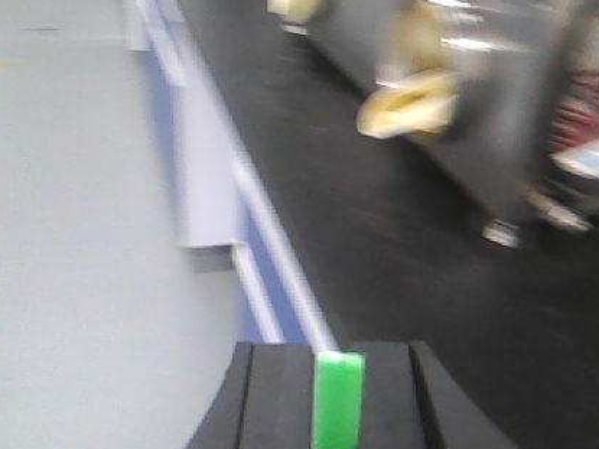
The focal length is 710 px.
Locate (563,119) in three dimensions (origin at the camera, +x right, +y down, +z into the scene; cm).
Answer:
(22.7, -9.1, 60.5)

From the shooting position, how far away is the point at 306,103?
930 mm

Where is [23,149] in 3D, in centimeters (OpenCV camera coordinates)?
(-91.0, -25.0, 242.7)

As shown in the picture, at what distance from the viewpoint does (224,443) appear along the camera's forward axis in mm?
93

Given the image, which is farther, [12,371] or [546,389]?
[12,371]

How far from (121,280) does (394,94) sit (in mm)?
1260

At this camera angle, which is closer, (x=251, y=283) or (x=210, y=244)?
(x=251, y=283)

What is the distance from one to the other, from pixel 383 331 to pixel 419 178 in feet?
0.858

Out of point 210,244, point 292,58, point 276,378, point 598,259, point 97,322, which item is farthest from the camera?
point 210,244

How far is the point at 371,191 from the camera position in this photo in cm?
74.7

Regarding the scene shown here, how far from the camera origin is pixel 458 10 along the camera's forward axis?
2.088 feet

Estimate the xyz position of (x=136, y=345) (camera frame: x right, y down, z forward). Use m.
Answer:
(-0.360, 0.270, 1.624)

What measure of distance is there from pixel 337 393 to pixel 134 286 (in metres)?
1.765

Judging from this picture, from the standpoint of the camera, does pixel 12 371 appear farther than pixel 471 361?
Yes

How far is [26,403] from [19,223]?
0.713 m

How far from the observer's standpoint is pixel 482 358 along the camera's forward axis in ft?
1.779

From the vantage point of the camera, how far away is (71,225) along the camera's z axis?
203.5 centimetres

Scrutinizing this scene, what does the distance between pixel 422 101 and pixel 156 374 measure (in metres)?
1.048

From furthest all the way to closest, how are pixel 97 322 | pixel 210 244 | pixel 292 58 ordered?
1. pixel 210 244
2. pixel 97 322
3. pixel 292 58

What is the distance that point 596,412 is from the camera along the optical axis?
1.648 feet

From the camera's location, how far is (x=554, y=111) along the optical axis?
59.2 centimetres

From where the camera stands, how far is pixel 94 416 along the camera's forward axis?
1450 millimetres

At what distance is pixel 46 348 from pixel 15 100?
4.826 feet
